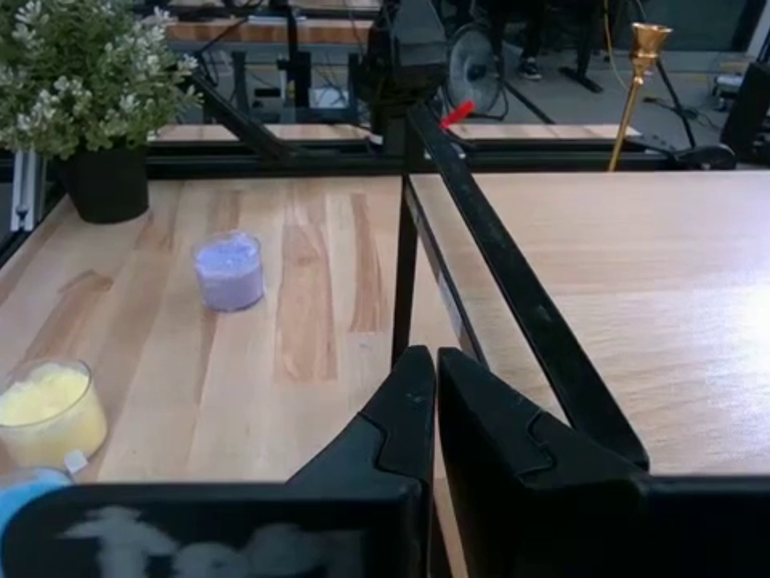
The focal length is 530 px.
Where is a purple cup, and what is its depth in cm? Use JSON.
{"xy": [228, 256], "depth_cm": 39.7}
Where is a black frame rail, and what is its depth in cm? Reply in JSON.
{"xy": [587, 403], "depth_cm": 10.0}
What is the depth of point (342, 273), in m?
0.450
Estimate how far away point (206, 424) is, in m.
0.312
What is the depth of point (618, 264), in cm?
20.4
